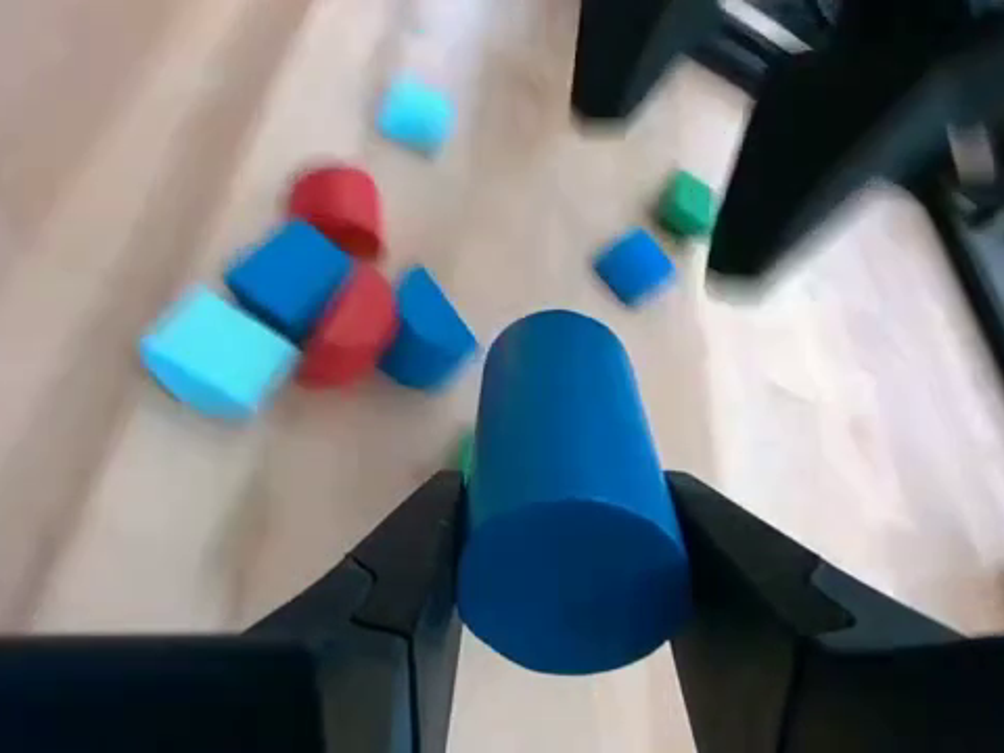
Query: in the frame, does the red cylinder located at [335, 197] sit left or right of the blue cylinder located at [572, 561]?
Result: Left.
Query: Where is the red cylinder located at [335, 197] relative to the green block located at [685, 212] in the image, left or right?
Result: Left.
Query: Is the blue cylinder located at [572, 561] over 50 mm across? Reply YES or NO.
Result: NO.
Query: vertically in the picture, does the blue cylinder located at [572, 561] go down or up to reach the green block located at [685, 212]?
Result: Up.
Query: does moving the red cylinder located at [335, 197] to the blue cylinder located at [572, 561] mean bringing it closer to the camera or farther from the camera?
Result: Closer.
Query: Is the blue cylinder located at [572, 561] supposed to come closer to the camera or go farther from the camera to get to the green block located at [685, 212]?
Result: Farther.
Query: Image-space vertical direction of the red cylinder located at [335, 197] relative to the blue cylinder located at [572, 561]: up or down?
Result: Up.
